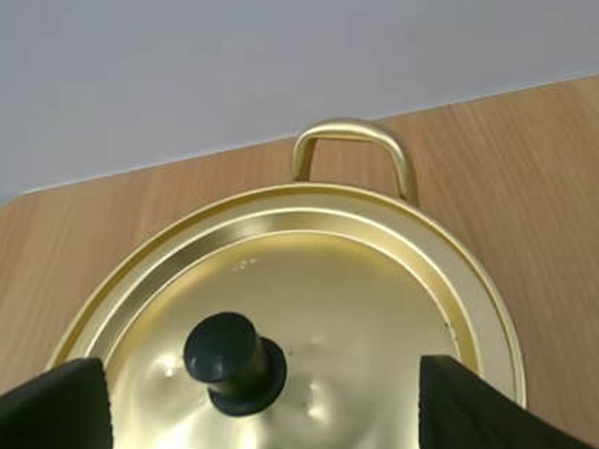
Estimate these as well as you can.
**What distance is the lid from the camera at? (Unit: cm)**
about 16.9 centimeters

**Depth reading at the black knob? (Unit: cm)**
about 15.9 centimeters

**For my lab report, what is the width of the black knob? (Unit: cm)**
about 2.1 centimeters

